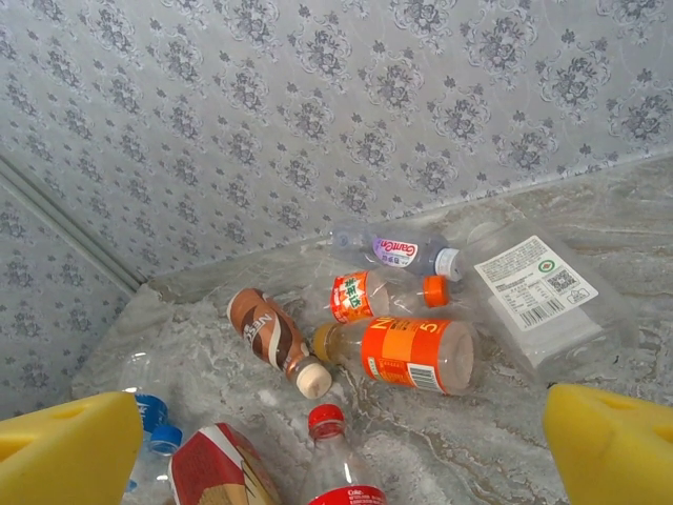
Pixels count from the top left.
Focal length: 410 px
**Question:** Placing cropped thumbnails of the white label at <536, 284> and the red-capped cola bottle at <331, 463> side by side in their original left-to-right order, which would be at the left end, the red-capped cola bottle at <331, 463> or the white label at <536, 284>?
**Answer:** The red-capped cola bottle

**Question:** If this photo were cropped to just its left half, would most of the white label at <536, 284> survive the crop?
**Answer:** No

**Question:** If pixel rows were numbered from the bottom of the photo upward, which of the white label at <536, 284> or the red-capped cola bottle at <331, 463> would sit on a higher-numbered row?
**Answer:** The white label

